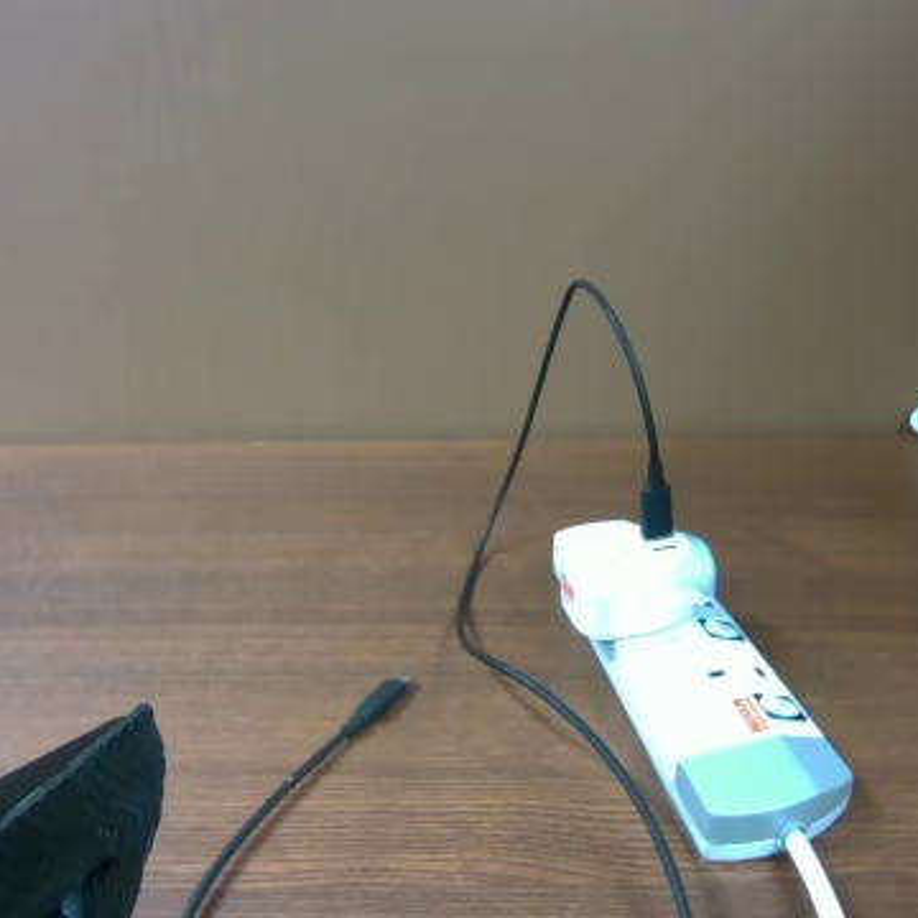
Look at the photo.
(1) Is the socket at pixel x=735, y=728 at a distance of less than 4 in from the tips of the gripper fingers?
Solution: No
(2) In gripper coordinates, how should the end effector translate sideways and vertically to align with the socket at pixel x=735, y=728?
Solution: 2.6 in right, 6.2 in down
